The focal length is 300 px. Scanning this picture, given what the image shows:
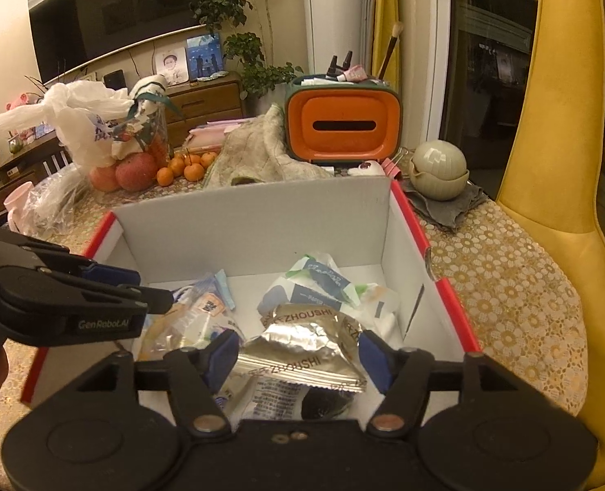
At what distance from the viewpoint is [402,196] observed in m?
0.241

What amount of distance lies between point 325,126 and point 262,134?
116 millimetres

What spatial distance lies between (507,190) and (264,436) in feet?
1.735

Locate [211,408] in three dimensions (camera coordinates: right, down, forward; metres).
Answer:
(-0.020, 0.036, 0.058)

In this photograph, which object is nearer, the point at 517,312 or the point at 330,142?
the point at 517,312

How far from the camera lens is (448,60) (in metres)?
1.112

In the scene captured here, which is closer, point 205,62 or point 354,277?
point 354,277

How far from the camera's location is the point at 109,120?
0.438 metres

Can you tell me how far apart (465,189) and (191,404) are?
0.469 meters

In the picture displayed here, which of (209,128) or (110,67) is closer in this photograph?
(209,128)

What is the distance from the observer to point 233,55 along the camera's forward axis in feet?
4.686

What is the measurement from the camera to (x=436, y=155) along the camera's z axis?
38.7 centimetres

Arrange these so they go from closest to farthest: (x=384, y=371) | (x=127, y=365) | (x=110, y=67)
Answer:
(x=127, y=365), (x=384, y=371), (x=110, y=67)

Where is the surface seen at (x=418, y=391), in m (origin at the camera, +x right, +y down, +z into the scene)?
(0.029, 0.036, 0.066)

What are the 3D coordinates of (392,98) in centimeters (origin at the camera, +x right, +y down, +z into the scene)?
(13.9, -23.1, 41.9)

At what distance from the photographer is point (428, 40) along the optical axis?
1110 millimetres

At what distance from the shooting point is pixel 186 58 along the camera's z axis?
1493 millimetres

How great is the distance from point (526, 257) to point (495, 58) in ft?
6.201

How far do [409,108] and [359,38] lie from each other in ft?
1.482

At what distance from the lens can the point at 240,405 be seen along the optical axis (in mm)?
201

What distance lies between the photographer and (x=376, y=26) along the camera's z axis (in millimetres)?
1118

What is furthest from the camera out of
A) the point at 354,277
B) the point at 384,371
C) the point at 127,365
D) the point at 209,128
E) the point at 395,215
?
the point at 209,128

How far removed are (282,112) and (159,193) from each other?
25.8 cm
